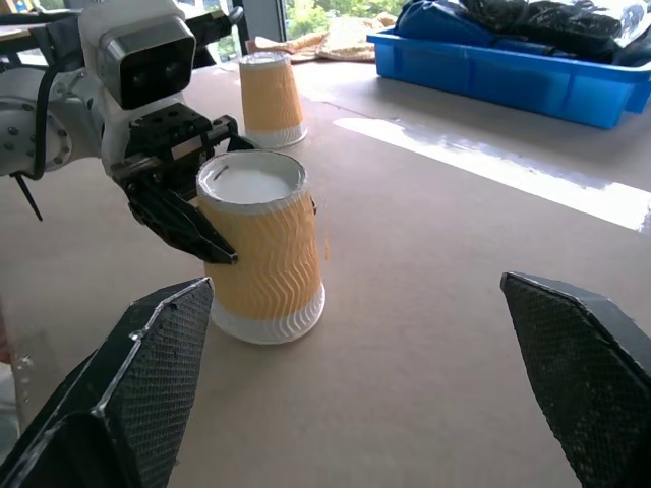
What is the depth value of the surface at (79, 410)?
About 5.6 centimeters.

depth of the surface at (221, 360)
About 21.7 centimeters.

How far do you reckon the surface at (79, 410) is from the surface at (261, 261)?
About 13.9 centimeters.

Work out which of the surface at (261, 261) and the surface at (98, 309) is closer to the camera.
The surface at (261, 261).

